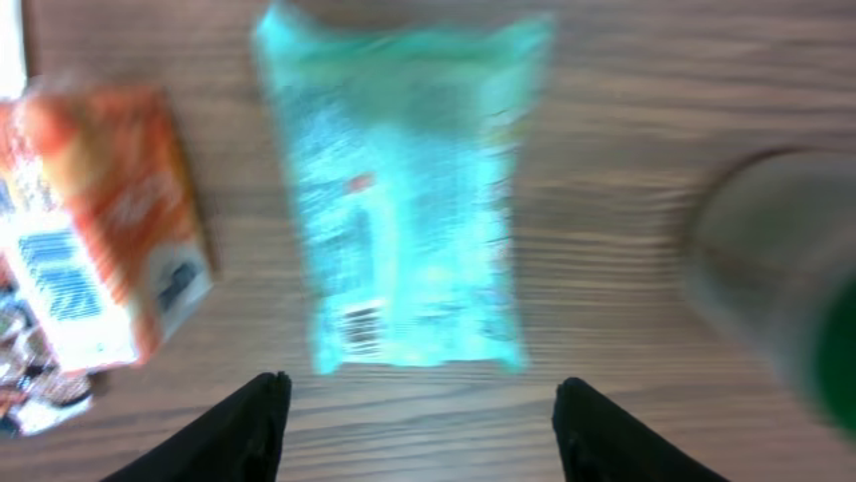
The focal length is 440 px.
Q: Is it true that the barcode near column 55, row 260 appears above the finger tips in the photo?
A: Yes.
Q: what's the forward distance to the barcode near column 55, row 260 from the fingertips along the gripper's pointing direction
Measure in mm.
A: Approximately 23 millimetres.
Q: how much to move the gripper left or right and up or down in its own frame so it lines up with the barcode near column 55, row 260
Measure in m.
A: The in-plane displacement from the gripper axis to the barcode near column 55, row 260 amounts to 0.092 metres left and 0.021 metres up.
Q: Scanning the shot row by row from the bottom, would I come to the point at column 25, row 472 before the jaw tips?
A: Yes.
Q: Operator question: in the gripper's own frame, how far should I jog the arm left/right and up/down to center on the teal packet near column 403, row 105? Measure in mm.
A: It's 6 millimetres left and 55 millimetres up in the gripper's frame.
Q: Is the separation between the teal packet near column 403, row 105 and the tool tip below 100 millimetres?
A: Yes.
